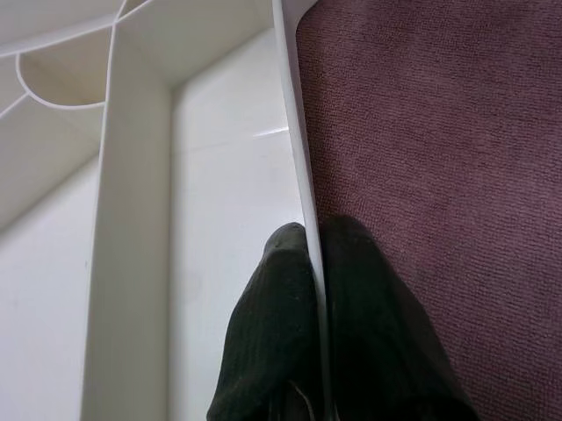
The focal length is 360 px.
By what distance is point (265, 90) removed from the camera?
15.2cm

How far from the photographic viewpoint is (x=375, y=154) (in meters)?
0.12

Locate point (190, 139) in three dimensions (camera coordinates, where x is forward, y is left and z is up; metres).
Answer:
(0.155, 0.041, 0.031)

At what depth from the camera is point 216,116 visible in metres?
0.15

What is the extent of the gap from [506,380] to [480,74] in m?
0.09

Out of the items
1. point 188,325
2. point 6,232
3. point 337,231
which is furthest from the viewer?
point 6,232

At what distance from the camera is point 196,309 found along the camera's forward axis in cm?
12.6

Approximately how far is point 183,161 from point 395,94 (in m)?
0.09

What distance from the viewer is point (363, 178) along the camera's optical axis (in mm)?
118

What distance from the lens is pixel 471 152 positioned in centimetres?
11.1

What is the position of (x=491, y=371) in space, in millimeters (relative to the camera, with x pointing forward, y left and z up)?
(92, -53, -42)

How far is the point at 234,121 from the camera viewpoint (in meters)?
0.15

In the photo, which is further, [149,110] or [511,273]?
[149,110]

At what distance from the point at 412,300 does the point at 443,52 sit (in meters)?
0.10

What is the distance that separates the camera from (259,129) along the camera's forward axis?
14.6 cm

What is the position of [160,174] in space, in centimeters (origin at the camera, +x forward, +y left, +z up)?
(14.6, 5.1, 1.4)

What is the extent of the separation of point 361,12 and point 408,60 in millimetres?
30

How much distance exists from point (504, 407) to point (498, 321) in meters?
0.02

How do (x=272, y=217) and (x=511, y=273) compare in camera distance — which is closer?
(x=511, y=273)

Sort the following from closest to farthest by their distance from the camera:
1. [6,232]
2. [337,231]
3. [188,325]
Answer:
1. [337,231]
2. [188,325]
3. [6,232]

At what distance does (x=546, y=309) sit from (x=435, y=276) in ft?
0.09

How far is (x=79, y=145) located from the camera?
0.506 feet

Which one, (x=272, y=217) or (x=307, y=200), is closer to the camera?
(x=307, y=200)
